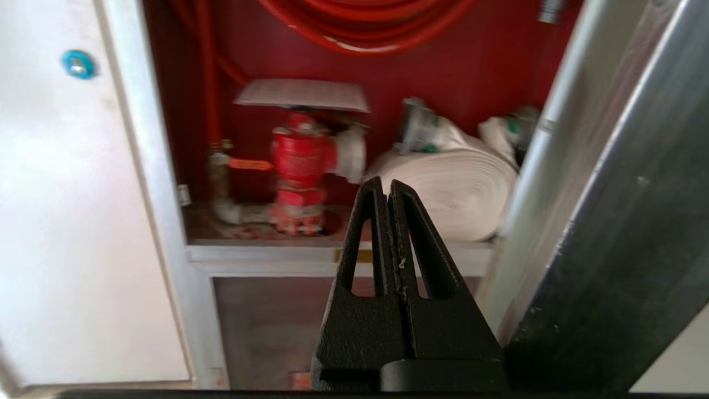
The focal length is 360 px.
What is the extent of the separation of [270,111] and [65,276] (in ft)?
2.424

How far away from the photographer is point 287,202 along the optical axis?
68.1 centimetres

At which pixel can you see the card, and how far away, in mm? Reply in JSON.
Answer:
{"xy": [301, 94], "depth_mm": 580}

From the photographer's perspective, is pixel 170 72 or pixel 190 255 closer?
pixel 170 72

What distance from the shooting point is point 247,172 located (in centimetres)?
73.7

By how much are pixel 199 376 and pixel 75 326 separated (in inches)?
18.41

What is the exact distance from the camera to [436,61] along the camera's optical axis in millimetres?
675

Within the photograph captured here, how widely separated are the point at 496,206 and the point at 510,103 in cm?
21.3

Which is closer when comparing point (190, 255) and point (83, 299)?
point (190, 255)

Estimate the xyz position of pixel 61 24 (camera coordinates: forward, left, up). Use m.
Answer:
(0.626, 0.519, 0.303)

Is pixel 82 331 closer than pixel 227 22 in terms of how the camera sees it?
No

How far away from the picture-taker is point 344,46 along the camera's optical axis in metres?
0.544

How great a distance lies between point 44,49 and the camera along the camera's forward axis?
64.4 centimetres

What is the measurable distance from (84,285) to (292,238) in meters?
0.666

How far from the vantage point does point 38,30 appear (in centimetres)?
62.7

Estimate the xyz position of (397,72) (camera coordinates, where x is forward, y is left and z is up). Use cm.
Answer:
(67.9, -7.3, 23.7)

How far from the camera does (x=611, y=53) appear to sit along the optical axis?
0.476 metres

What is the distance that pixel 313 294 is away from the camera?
746 mm
